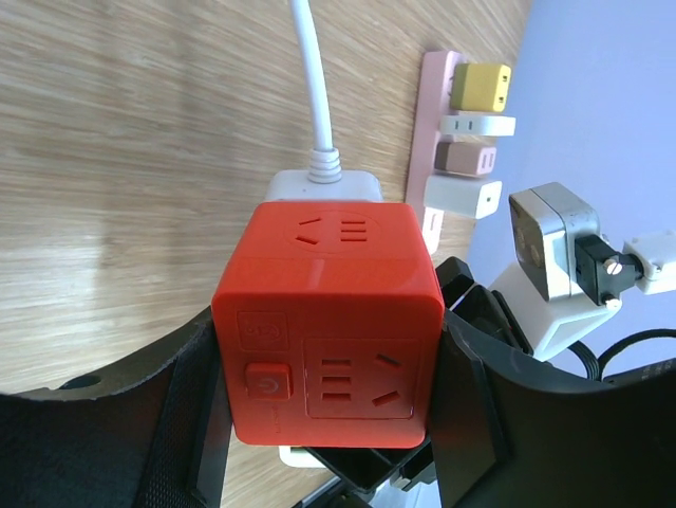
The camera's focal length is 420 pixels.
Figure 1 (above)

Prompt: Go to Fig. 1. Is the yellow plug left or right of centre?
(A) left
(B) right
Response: (B)

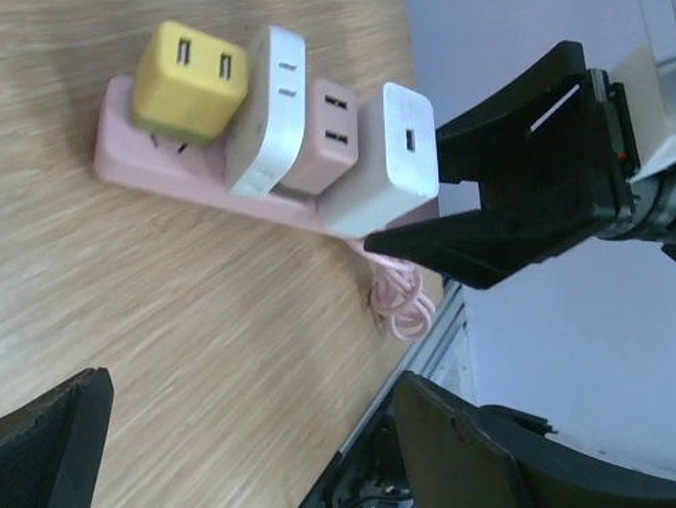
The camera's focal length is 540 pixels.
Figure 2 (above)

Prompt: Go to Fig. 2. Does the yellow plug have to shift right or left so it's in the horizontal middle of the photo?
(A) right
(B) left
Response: (A)

